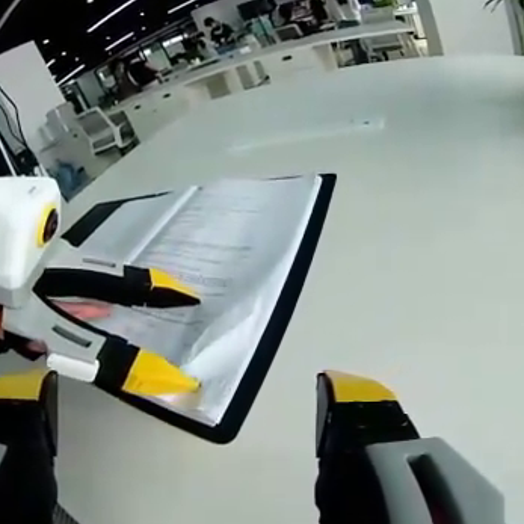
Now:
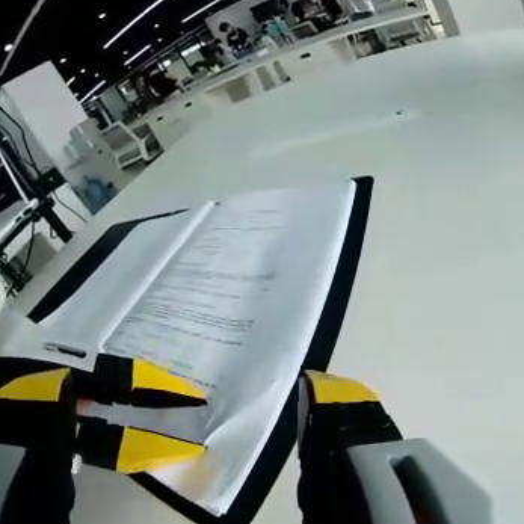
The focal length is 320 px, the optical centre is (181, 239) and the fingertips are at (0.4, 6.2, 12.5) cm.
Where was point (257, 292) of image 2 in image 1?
[236, 259]
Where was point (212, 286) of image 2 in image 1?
[196, 253]
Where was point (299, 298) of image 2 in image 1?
[269, 265]
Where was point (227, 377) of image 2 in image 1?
[213, 319]
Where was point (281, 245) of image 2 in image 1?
[256, 224]
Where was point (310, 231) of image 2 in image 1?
[280, 216]
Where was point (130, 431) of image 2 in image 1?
[137, 351]
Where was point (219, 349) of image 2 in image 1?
[206, 299]
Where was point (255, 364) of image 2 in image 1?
[235, 311]
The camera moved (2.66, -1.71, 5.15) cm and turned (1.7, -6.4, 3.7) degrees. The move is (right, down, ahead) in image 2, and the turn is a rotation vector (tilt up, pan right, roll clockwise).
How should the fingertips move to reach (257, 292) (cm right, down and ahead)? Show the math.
Match in image 1: (236, 259)
Lens distortion: small
Without the rotation = (236, 259) rotated by (-1.7, 6.4, -3.7) degrees = (275, 264)
Parallax in y = 264 - 292 = -28 px
Pixels from centre = 264 - 239 = 25 px
Depth = (focal length * move down - pixels from centre * move ahead) / parallax = (320 * (-1.71) - 25 * 5.15) / (-28) = (-547.2 - 128.75) / (-28) = -675.95 / (-28) = 24.1 cm
Right of the camera ~ 5.9 cm
Down from the camera ~ 4.1 cm
From the fingertips = (right, down, depth) - fingertips = (5.9, 4.1, 24.1) - (0.4, 6.2, 12.5) = (5.5, -2.1, 11.6) cm
Between the fingers? no
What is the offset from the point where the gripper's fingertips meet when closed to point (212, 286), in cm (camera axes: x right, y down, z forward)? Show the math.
Match in image 1: (196, 253)
Lens distortion: small
Without the rotation = (196, 253) rotated by (-1.7, 6.4, -3.7) degrees = (233, 261)
Parallax in y = 261 - 286 = -25 px
Pixels from centre = 261 - 239 = 22 px
Depth = (focal length * move down - pixels from centre * move ahead) / parallax = (320 * (-1.71) - 22 * 5.15) / (-25) = (-547.2 - 113.3) / (-25) = -660.5 / (-25) = 26.4 cm
Right of the camera = (x - centre x) * depth / focal length = (212 - 181) * 26.4 / 320 = 2.6 cm
Down from the camera = (y - centre y) * depth / focal length = (286 - 239) * 26.4 / 320 = 3.9 cm
From the fingertips = (right, down, depth) - fingertips = (2.6, 3.9, 26.4) - (0.4, 6.2, 12.5) = (2.2, -2.3, 13.9) cm
Between the fingers? no
